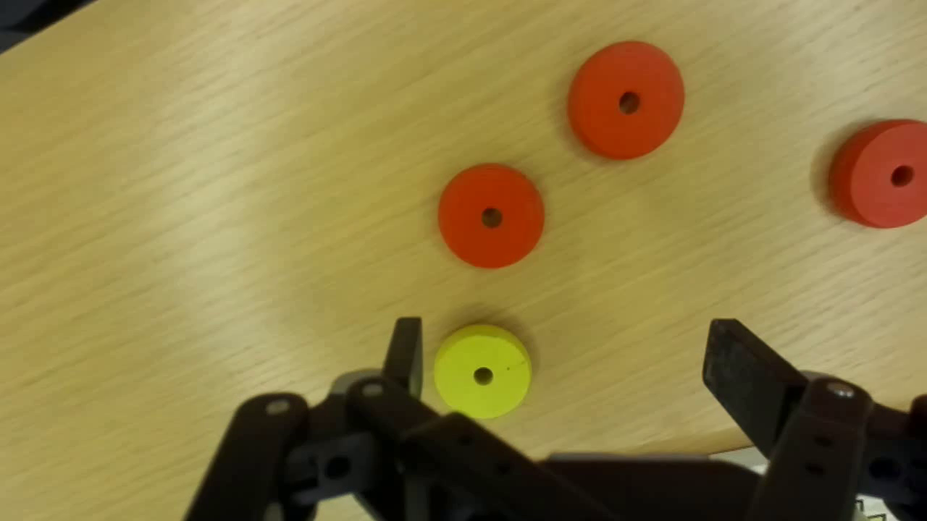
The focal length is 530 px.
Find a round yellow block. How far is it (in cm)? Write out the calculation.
Location: (484, 395)
Edge pixels: (433, 371), (531, 371)
Size in the image = 531 - 433 = 98 px
True size: about 3.6 cm
Depth = focal length * true size / size in the image = 530 * 3.6 / 98 = 19.5 cm
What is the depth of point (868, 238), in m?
0.195
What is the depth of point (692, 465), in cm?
9.5
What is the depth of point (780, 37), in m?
0.176
